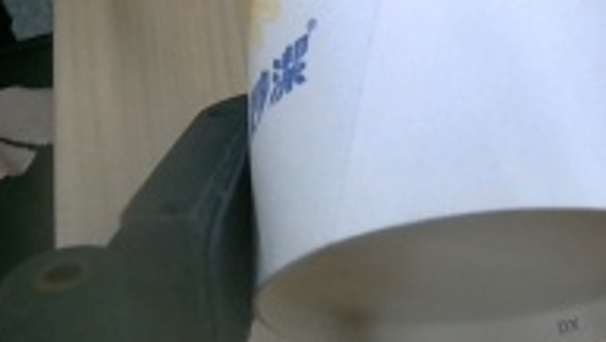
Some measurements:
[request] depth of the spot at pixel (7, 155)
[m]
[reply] 0.329 m
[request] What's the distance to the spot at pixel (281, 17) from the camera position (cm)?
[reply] 6.7 cm
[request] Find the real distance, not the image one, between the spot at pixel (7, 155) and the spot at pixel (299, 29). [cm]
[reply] 29.5 cm
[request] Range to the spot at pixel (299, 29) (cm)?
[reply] 6.4 cm
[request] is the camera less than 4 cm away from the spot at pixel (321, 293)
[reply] no
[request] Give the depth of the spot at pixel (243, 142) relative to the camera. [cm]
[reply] 7.7 cm
